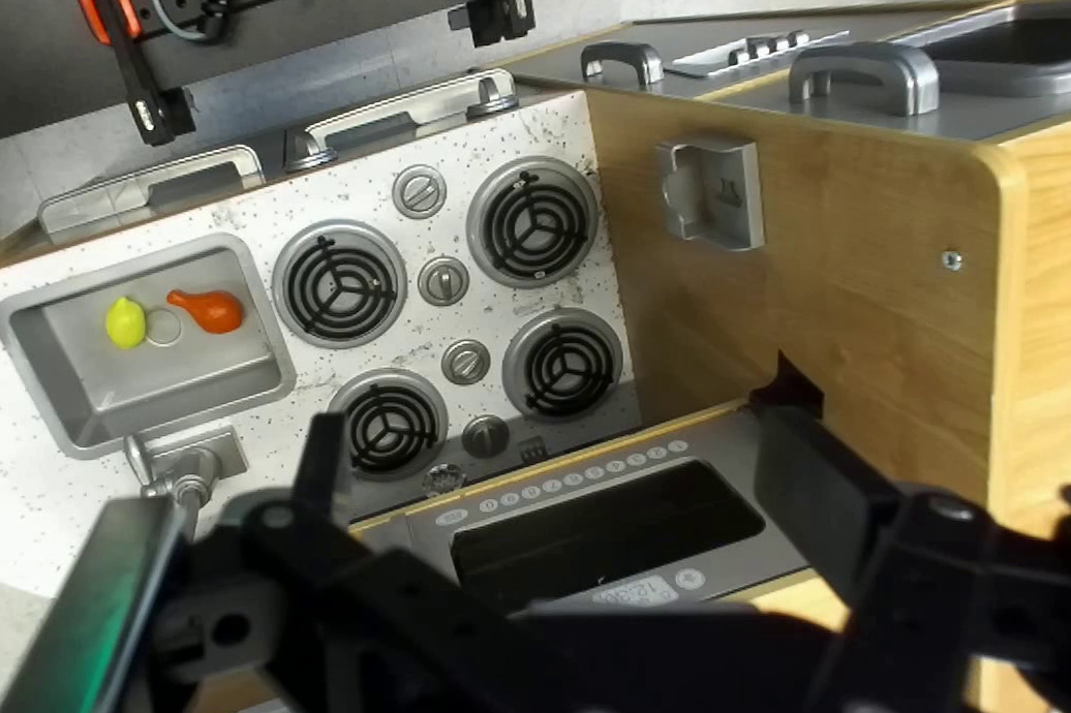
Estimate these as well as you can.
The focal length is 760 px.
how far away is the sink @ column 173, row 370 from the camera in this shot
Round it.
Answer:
Looks like 32 in.
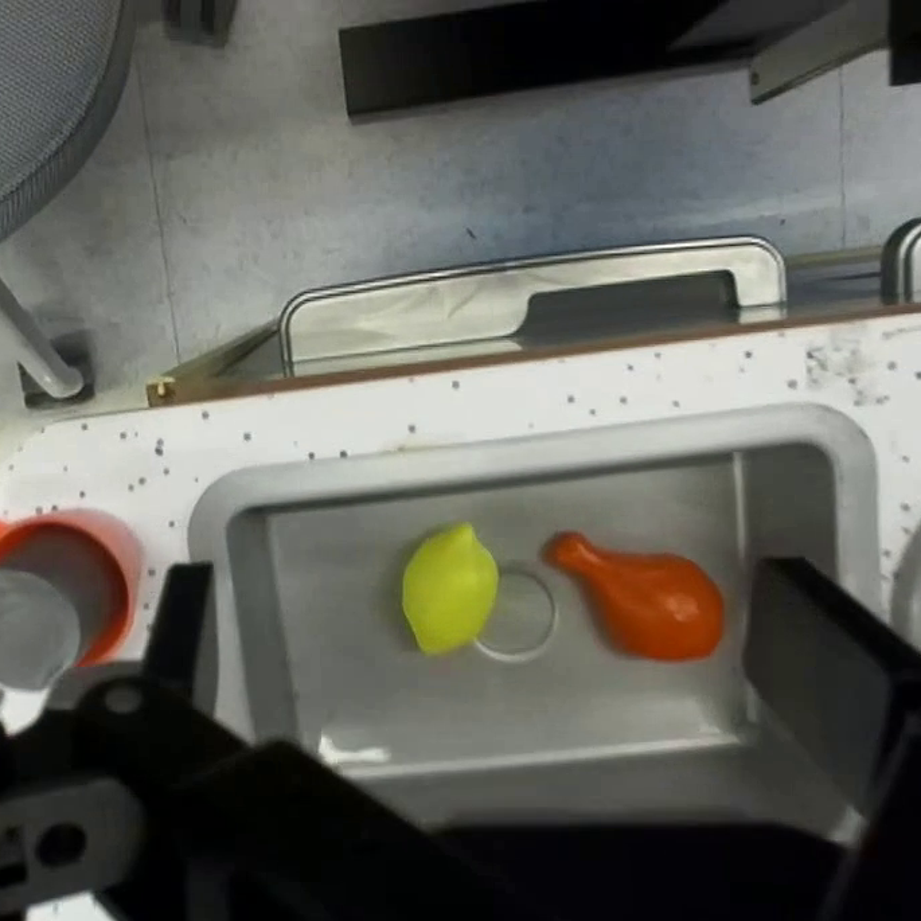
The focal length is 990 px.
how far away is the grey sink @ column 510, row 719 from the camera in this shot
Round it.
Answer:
Looks like 17 in.
